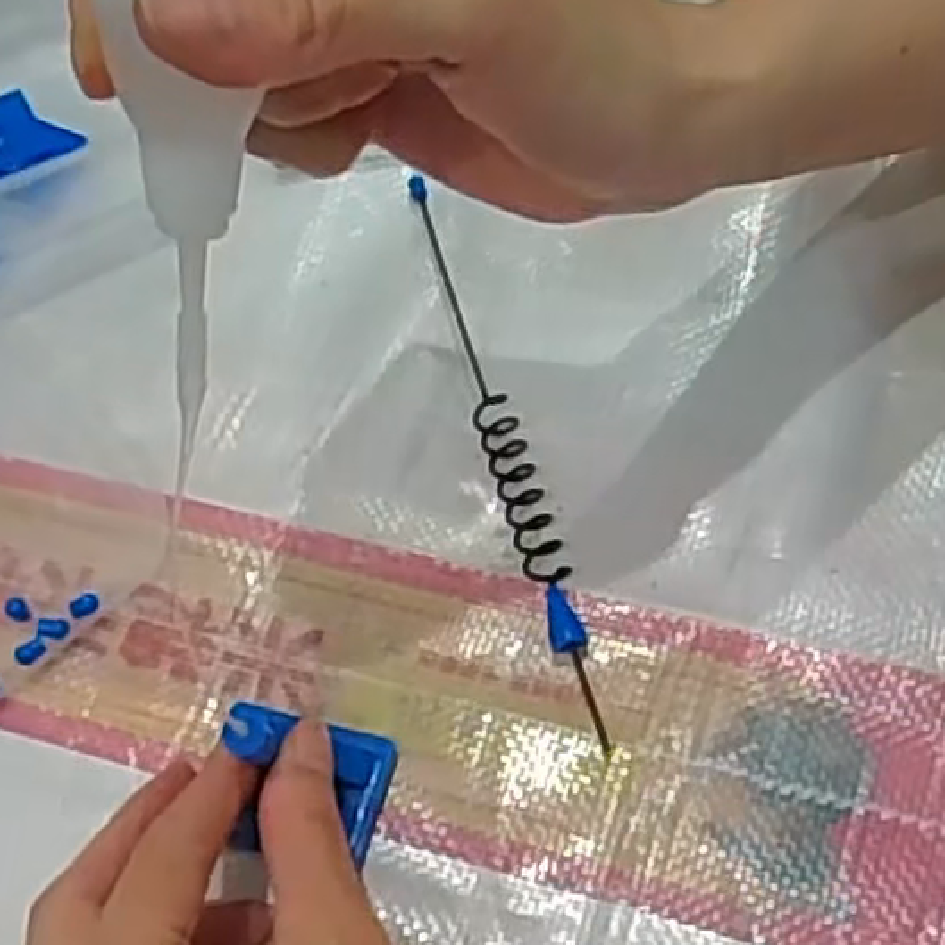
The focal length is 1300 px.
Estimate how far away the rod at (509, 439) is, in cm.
36.1
